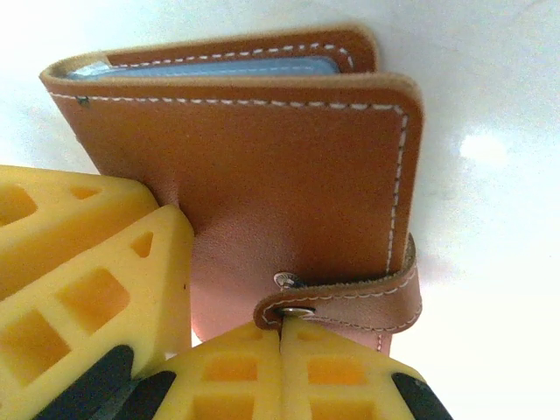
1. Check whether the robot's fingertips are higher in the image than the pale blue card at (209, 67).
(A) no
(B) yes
A
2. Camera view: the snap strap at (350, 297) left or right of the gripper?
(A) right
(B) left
A
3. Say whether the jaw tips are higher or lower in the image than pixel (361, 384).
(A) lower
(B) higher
B
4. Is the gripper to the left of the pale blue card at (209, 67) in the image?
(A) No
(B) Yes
A
